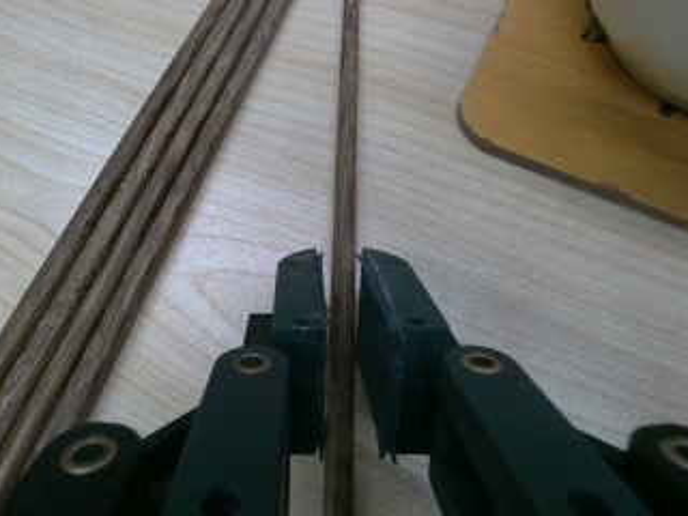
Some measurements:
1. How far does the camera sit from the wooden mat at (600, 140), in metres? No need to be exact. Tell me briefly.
Roughly 0.13 m.
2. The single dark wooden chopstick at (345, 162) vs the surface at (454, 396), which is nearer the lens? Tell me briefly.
I'd say the surface at (454, 396).
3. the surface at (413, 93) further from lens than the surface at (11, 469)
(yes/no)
yes
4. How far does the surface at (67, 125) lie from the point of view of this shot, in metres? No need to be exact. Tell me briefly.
Somewhere near 0.13 m.
